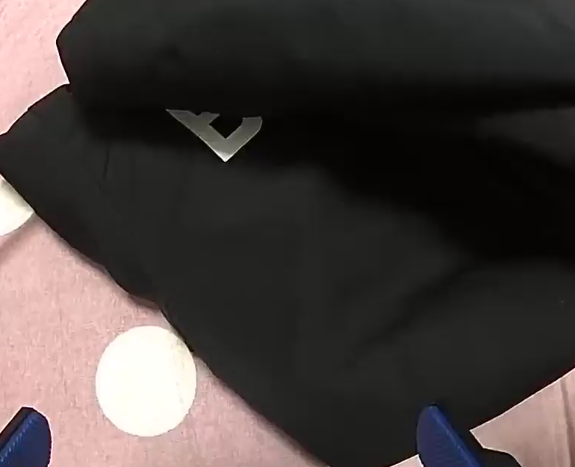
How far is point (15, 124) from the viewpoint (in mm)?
266

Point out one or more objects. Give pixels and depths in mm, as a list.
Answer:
- pink polka-dot table cover [57,295]: 284 mm
- large black garment [371,176]: 242 mm

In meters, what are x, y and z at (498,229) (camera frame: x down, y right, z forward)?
(-0.004, 0.117, 0.236)

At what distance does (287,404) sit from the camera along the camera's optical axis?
0.756 ft

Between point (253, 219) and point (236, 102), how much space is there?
0.062 m

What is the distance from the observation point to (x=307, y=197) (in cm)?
24.2

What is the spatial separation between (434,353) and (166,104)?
193 millimetres

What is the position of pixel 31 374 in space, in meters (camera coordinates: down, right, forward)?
(0.096, -0.175, 0.271)

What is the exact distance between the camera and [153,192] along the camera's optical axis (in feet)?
0.815

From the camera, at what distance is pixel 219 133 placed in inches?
9.93

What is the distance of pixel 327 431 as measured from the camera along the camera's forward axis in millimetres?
227

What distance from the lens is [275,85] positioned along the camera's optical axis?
0.674ft

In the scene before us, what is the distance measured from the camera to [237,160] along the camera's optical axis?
0.812 feet

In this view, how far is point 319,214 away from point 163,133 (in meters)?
0.100

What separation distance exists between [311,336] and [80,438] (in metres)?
0.171
